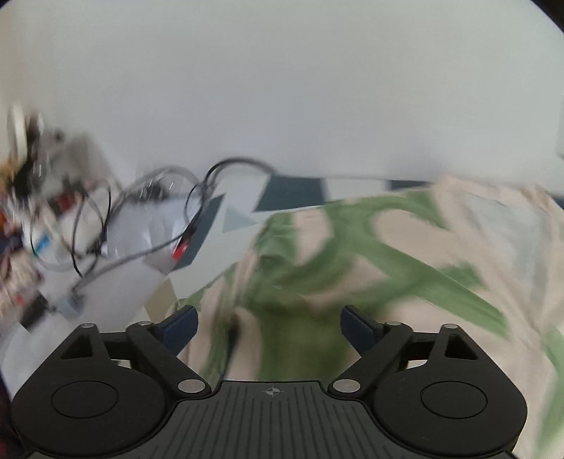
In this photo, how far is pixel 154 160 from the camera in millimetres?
505

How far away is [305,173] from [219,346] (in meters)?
0.30

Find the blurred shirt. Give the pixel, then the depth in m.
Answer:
(353, 268), 0.237 m

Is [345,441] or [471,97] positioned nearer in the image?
[345,441]

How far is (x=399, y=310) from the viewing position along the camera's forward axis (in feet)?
0.63

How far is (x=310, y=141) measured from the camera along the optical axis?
36.8cm

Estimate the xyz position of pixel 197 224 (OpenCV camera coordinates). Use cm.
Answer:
(-11.0, -3.7, 40.1)

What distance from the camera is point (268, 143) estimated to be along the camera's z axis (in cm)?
39.7

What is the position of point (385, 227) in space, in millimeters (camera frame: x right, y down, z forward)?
(119, -21, 255)

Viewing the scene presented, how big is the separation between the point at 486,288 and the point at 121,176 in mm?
720

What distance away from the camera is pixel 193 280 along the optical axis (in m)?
0.32

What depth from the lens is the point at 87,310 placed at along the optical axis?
0.29m

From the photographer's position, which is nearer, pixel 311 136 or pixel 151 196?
pixel 311 136

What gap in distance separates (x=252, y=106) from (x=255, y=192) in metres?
0.13

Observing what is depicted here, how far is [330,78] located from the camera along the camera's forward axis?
29.0 cm

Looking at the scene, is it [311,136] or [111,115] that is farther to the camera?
[111,115]

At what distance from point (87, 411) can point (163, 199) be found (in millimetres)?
483

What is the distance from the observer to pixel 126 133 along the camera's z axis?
479 millimetres
